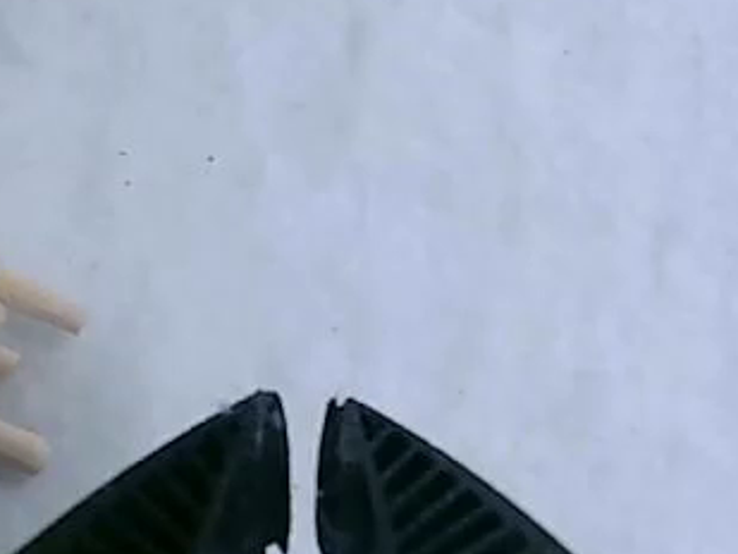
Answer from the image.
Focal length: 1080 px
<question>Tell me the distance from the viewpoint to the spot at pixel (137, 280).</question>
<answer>184 mm</answer>
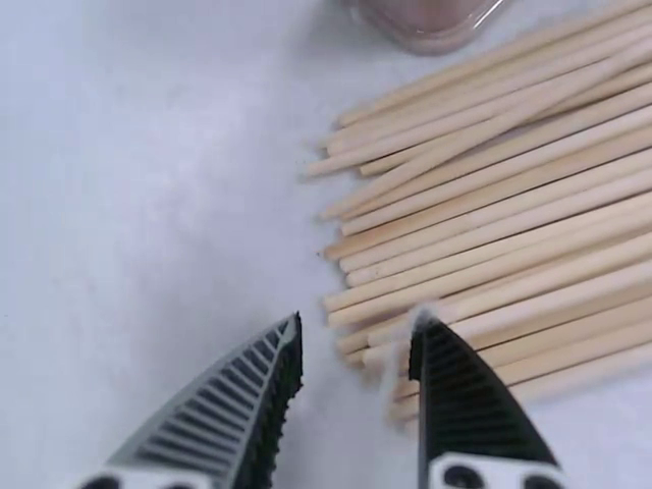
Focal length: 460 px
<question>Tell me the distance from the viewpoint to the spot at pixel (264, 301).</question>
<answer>150 mm</answer>
